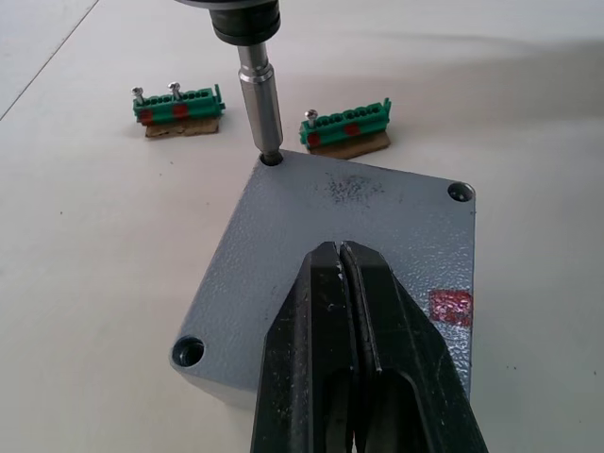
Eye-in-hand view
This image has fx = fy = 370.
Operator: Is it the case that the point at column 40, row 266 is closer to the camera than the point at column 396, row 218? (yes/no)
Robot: No.
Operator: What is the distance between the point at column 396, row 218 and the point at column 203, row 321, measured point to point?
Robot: It's about 2.5 in.
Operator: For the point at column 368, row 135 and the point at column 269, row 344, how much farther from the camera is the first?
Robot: Around 5.3 in, I think.
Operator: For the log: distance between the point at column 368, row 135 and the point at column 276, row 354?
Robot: They're about 6.3 in apart.
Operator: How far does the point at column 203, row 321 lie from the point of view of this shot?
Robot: Close to 3.8 in.
